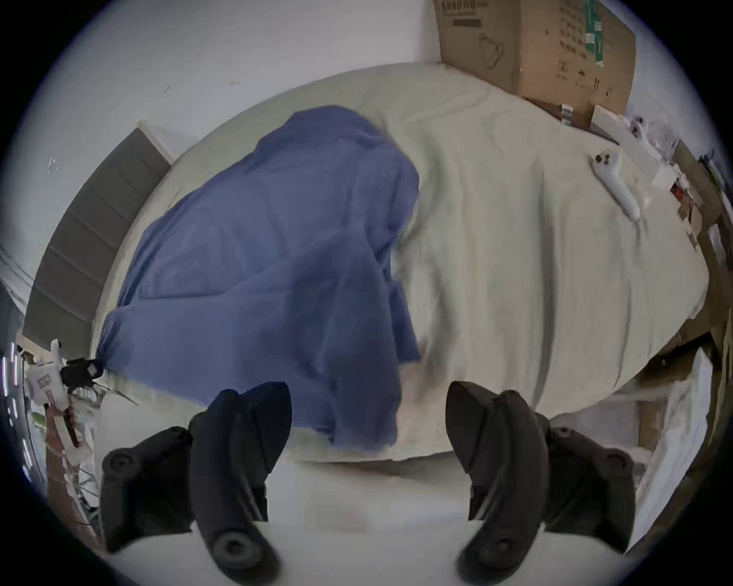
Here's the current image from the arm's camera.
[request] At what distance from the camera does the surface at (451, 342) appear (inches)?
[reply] 5.4
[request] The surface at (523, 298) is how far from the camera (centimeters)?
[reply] 13.6
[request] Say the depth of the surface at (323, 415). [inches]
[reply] 6.0
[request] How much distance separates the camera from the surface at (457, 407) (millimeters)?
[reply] 95
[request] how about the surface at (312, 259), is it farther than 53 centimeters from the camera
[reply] No.
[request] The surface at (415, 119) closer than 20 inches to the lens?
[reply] Yes.
